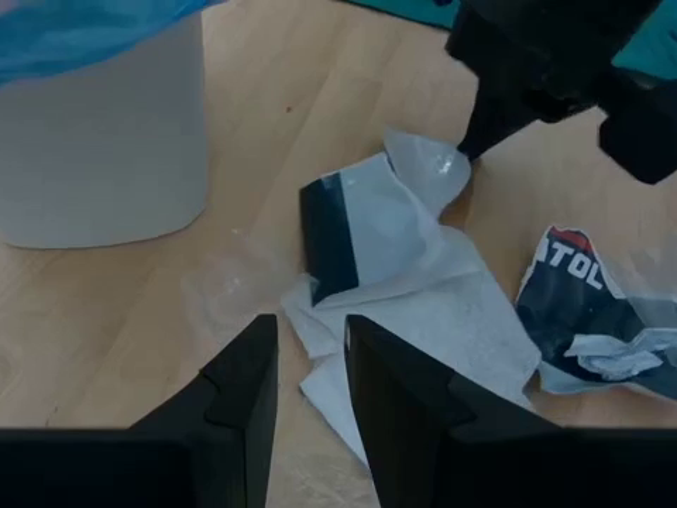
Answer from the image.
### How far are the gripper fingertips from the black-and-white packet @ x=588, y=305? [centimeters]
22.5

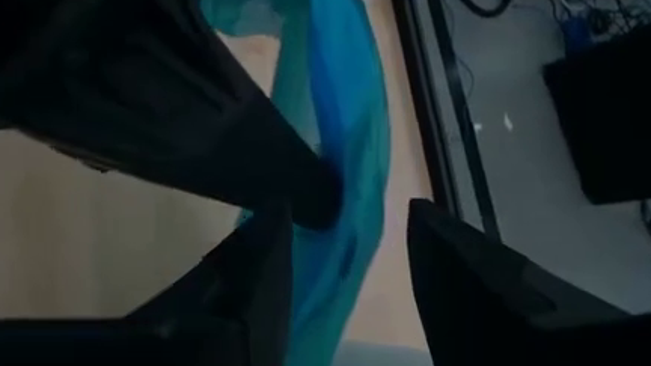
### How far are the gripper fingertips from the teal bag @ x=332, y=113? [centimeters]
3.6

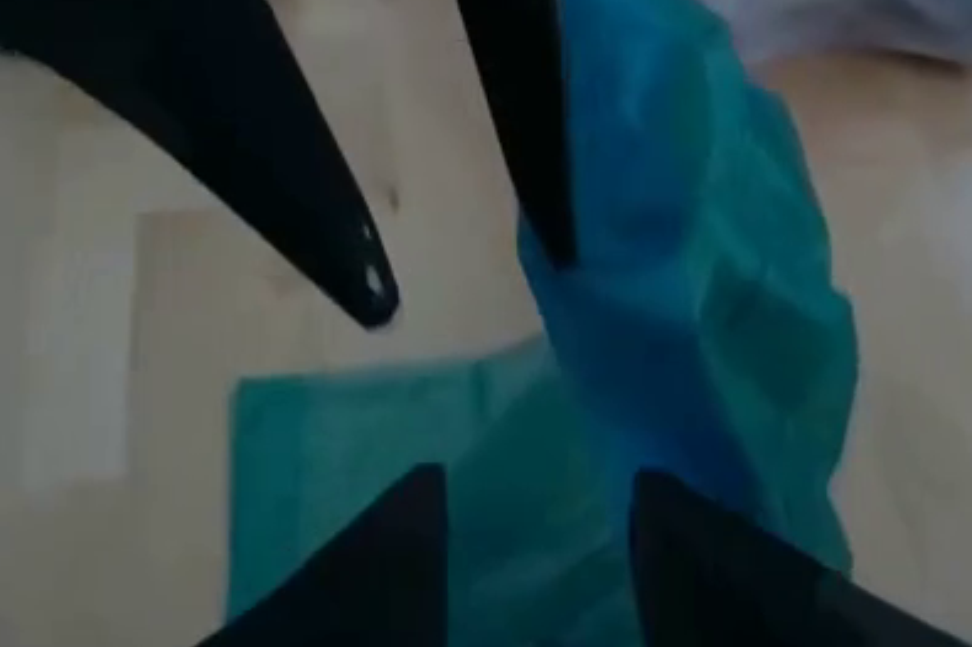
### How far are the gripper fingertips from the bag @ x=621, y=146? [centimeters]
5.7

